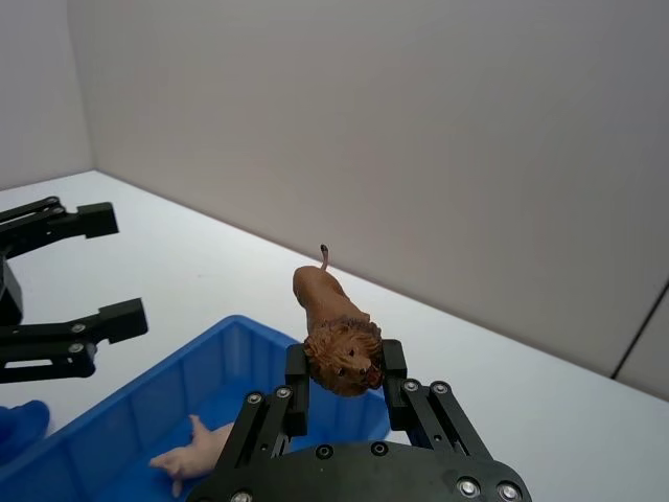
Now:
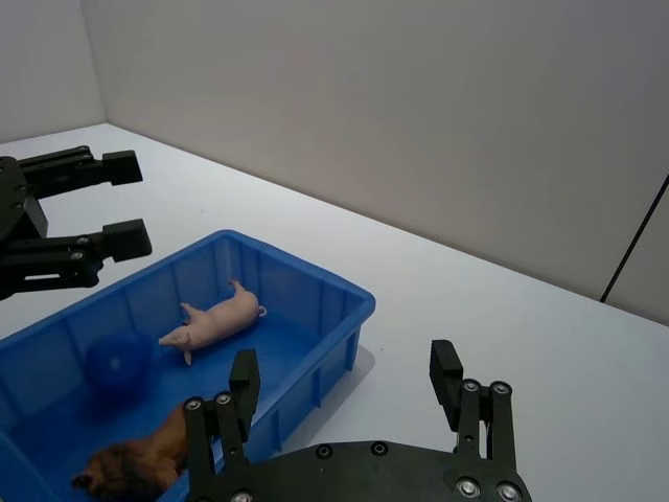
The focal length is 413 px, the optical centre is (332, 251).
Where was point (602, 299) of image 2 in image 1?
[613, 376]
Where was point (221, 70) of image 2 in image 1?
[219, 128]
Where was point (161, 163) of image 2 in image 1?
[153, 219]
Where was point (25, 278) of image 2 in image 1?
moved
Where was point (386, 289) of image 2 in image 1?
hidden
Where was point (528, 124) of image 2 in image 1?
[539, 204]
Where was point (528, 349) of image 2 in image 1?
[549, 440]
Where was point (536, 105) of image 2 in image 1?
[548, 185]
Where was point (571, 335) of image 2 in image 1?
[589, 420]
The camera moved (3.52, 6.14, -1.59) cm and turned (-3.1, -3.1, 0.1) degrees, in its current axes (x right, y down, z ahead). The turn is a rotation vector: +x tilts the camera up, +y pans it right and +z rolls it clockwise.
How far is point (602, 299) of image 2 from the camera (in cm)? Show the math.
Same point in image 1: (613, 376)
Lens distortion: small
Corrected for the turn = (613, 376) rotated by (3.1, 3.1, -0.1) degrees = (643, 356)
Disparity in y = 356 - 299 = 57 px
Pixels from centre = 356 - 251 = 105 px
Depth = (focal length · move down - pixels from centre · move ahead) / disparity = (413 · 6.14 - 105 · (-1.59)) / 57 = (2535.82 - (-166.95)) / 57 = 2702.77 / 57 = 47.4 cm
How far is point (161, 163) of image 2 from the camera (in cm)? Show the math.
Same point in image 1: (153, 219)
Lens distortion: small
Corrected for the turn = (153, 219) rotated by (3.1, 3.1, -0.1) degrees = (178, 198)
Disparity in y = 198 - 163 = 35 px
Pixels from centre = 198 - 251 = -53 px
Depth = (focal length · move down - pixels from centre · move ahead) / disparity = (413 · 6.14 - (-53) · (-1.59)) / 35 = (2535.82 - 84.27) / 35 = 2451.55 / 35 = 70.0 cm
